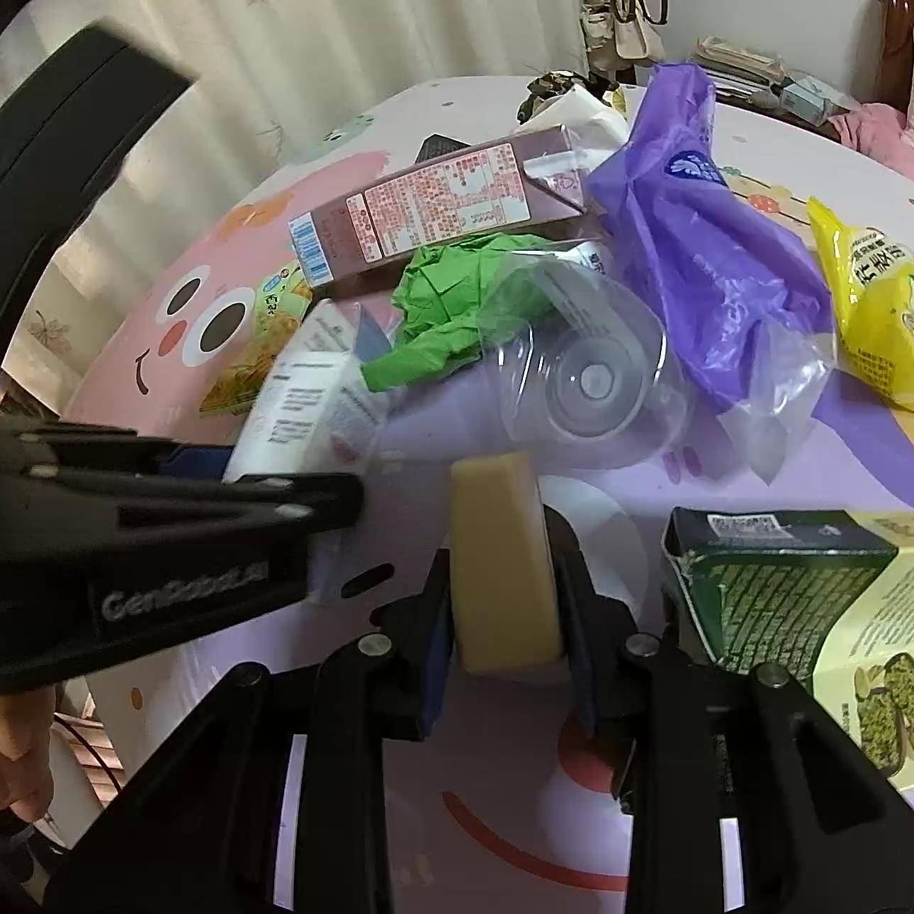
| the tan sponge at pixel (501, 560) real width | 2.5 centimeters |
| viewer distance to the tan sponge at pixel (501, 560) | 10.1 centimeters |
